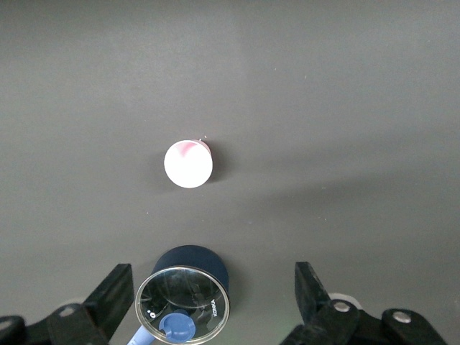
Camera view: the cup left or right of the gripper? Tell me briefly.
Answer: Looks like left.
